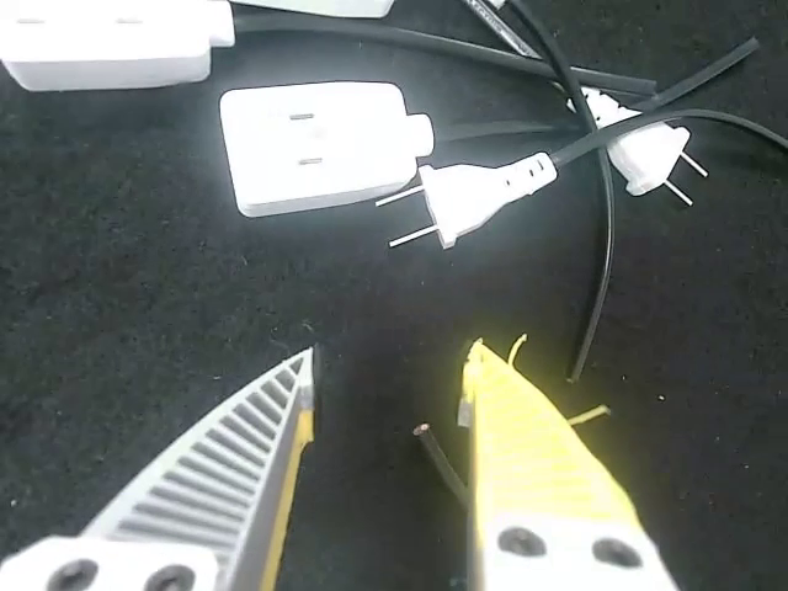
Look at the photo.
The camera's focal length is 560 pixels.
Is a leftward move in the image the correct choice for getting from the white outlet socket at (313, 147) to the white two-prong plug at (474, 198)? no
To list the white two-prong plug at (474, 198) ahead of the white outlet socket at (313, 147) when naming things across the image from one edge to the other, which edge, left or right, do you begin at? right
